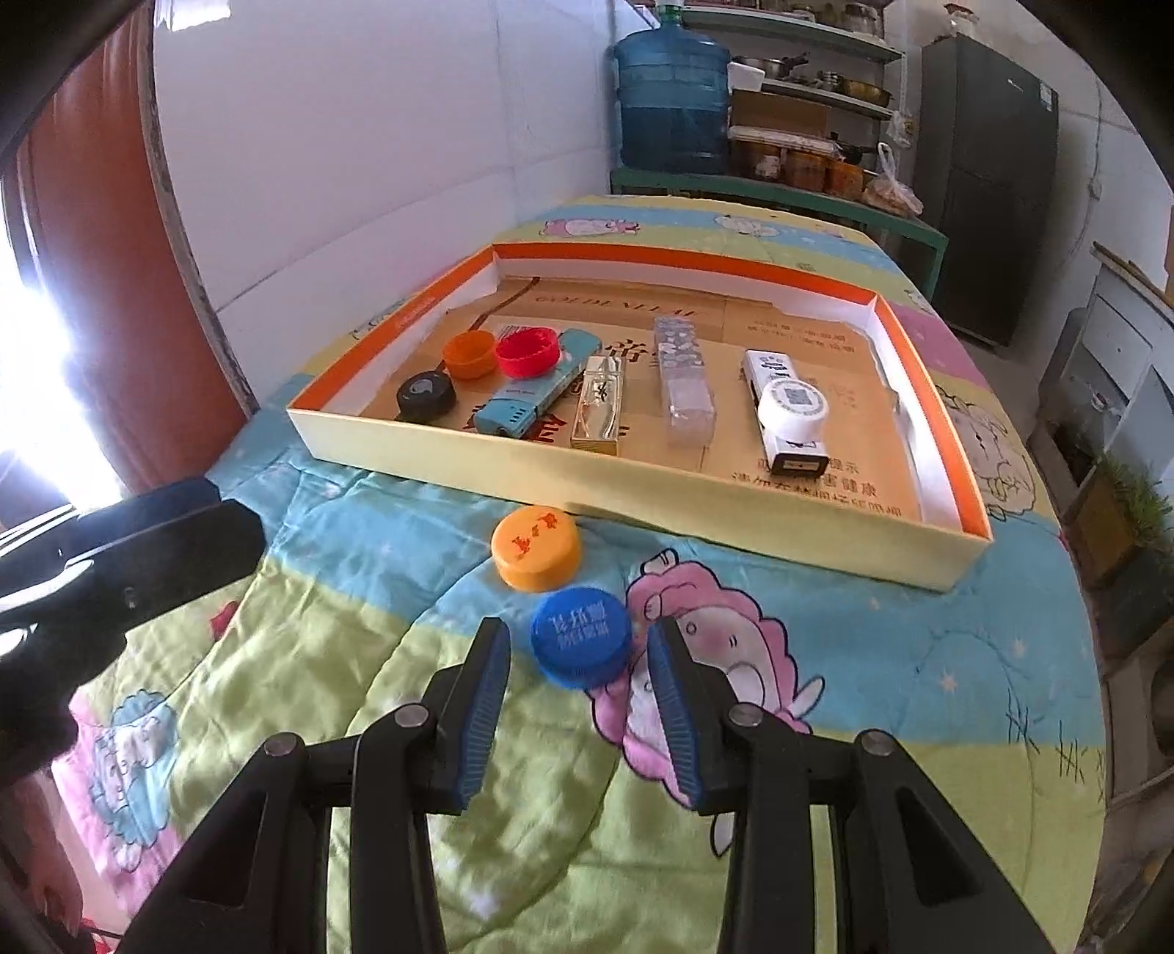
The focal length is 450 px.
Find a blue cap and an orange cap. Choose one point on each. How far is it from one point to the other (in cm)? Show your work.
Blue cap: at (580, 630), depth ≈ 12.5 cm
Orange cap: at (536, 551), depth ≈ 14.5 cm
Difference in the image plane ≈ 2.6 cm
Depth difference = 14.5 - 12.5 = 2.0 cm
Straight-line distance = √(difference in the image plane² + depth difference²) = √(2.6² + 2.0²) = 3.3 cm
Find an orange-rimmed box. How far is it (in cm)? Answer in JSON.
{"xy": [931, 551], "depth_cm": 12.0}
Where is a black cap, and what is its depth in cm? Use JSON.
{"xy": [425, 395], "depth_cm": 20.6}
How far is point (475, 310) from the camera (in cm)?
28.4
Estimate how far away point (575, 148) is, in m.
0.62
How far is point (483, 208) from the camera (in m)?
0.43
